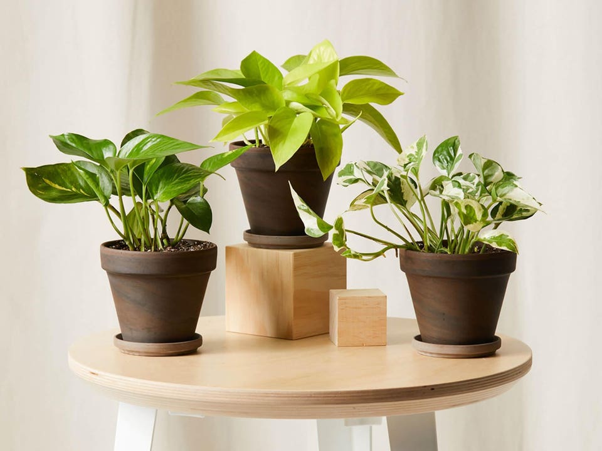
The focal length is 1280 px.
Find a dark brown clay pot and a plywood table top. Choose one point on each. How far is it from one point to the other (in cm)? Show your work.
Dark brown clay pot: at (457, 294), depth ≈ 132.8 cm
Plywood table top: at (298, 376), depth ≈ 126.8 cm
Gap across the image ≈ 18.3 cm
Depth gap = 132.8 − 126.8 = 6.0 cm
Distance = √(gap across the image² + depth gap²) = √(18.3² + 6.0²) = 19.3 cm
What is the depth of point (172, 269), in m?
1.331
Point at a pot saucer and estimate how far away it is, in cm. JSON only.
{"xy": [456, 349], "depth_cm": 134.2}
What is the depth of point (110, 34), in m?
1.890
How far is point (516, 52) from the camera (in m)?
1.884
